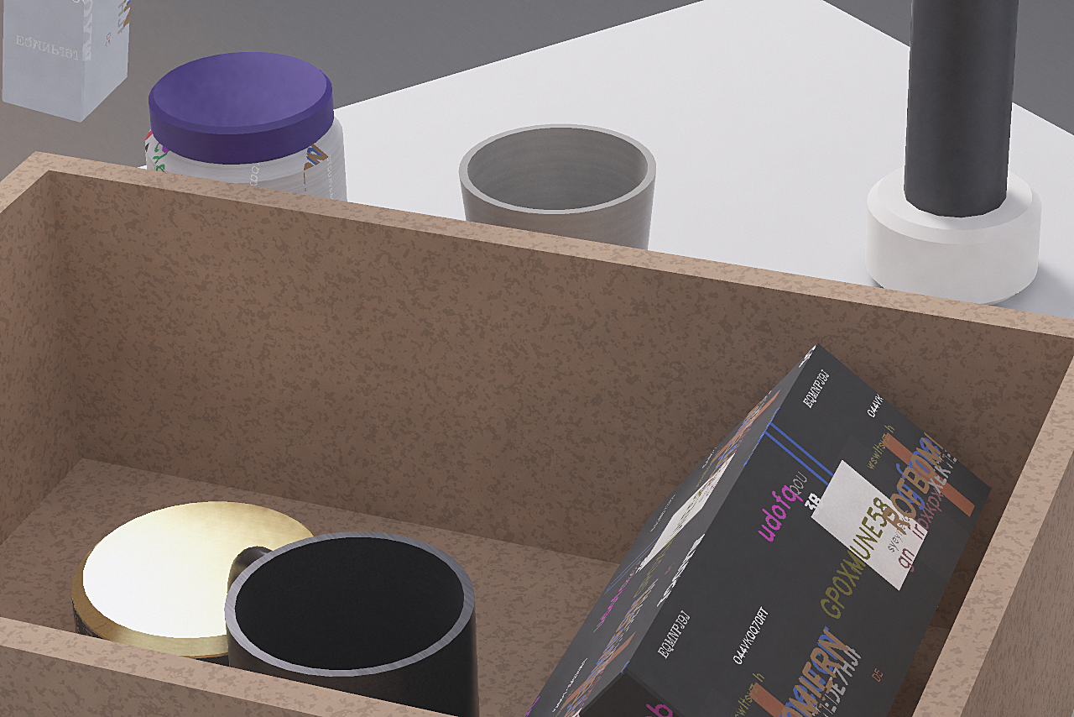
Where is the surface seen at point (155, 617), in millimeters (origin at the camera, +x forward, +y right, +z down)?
(951, -120, 81)

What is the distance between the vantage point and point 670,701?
2.594ft

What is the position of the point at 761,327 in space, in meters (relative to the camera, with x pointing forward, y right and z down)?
(0.964, 0.071, -0.010)

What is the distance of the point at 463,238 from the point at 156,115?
0.519ft

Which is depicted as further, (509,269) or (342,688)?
(509,269)

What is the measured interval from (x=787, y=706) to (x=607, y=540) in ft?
0.722

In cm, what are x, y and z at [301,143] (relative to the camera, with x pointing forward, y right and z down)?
(108.7, -8.4, -7.7)

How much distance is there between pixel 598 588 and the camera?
102.0cm

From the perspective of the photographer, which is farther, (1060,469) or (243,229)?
(243,229)

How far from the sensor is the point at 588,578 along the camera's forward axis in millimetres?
1025

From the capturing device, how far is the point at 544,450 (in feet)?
3.345

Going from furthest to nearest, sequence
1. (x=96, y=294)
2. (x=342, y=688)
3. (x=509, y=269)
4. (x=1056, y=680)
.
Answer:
(x=96, y=294) > (x=509, y=269) > (x=1056, y=680) > (x=342, y=688)

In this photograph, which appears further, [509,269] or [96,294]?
[96,294]

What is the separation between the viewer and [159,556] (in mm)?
980

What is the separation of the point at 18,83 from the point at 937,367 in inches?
18.42

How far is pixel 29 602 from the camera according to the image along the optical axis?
1.020 meters

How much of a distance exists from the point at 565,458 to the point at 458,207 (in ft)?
0.880

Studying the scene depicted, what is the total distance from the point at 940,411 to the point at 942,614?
0.077 metres

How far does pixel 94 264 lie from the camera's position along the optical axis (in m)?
1.051

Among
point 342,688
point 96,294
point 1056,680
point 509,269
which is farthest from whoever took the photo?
point 96,294

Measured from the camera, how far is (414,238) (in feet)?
3.269

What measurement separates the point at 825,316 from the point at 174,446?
257mm

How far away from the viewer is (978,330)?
0.936 metres
